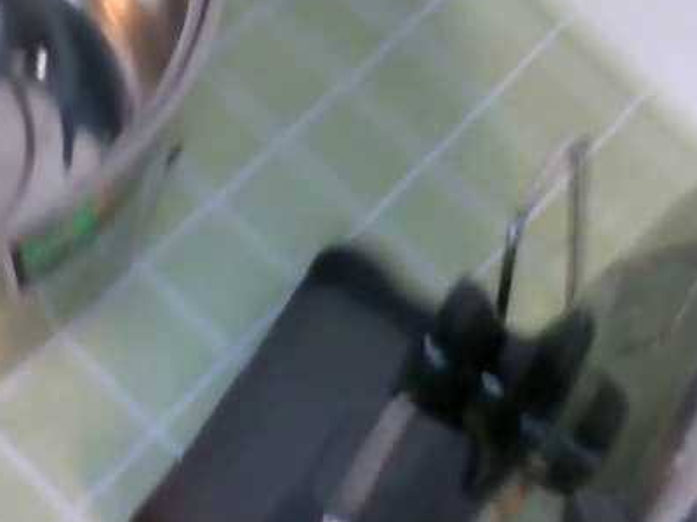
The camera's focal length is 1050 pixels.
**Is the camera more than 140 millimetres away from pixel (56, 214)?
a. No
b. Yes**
b

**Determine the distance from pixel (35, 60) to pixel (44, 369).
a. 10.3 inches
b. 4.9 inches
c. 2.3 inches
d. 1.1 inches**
b

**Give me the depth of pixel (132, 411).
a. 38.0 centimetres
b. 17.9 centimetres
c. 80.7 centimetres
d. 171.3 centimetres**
a

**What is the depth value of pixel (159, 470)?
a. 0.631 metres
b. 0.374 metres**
b

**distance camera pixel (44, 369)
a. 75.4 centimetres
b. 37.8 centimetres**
b

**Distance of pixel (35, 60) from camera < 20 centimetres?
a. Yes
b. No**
b

